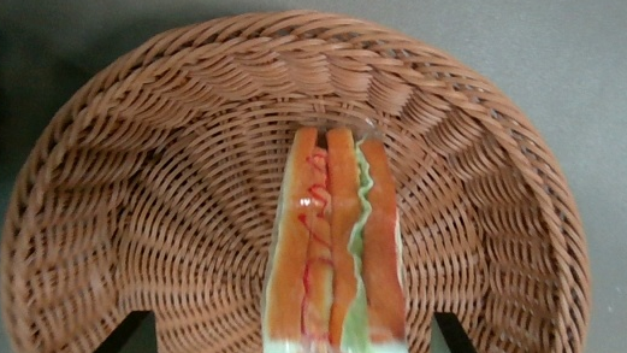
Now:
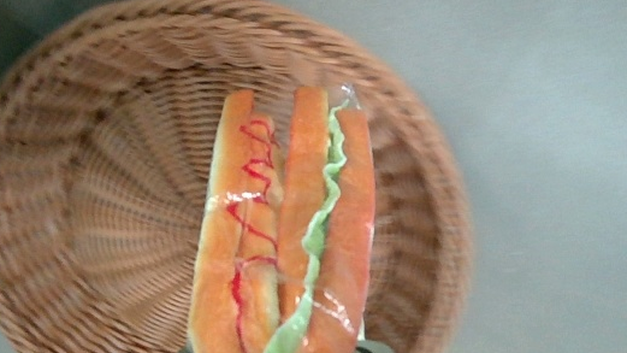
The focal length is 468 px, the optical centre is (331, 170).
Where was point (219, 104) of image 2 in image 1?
[288, 137]
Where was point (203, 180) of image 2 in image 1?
[269, 221]
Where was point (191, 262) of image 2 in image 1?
[254, 317]
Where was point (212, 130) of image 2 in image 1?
[278, 167]
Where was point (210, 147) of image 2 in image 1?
[275, 186]
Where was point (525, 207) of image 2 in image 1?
out of view
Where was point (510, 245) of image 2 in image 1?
[613, 283]
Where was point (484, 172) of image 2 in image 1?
[582, 202]
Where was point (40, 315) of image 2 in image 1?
out of view
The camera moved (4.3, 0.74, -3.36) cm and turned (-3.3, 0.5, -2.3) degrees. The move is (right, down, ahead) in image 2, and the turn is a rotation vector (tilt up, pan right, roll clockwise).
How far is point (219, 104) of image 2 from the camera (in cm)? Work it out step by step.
In image 1: (288, 137)
Lens distortion: small
With the camera's turn undone = (288, 137) rotated by (3.3, -0.5, 2.3) degrees = (286, 108)
Shift in x = 286 − 219 = 67 px
Pixels from centre = 286 − 331 = -45 px
Depth = (focal length × move right − pixels from centre × move ahead) ÷ shift = (468 × 4.3 − (-45) × (-3.36)) ÷ 67 = (2012.4 − 151.2) ÷ 67 = 1861.2 ÷ 67 = 27.8 cm
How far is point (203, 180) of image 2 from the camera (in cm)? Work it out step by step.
In image 1: (269, 221)
Lens distortion: small
With the camera's turn undone = (269, 221) rotated by (3.3, -0.5, 2.3) degrees = (264, 191)
Shift in x = 264 − 203 = 61 px
Pixels from centre = 264 − 331 = -67 px
Depth = (focal length × move right − pixels from centre × move ahead) ÷ shift = (468 × 4.3 − (-67) × (-3.36)) ÷ 61 = (2012.4 − 225.12) ÷ 61 = 1787.28 ÷ 61 = 29.3 cm
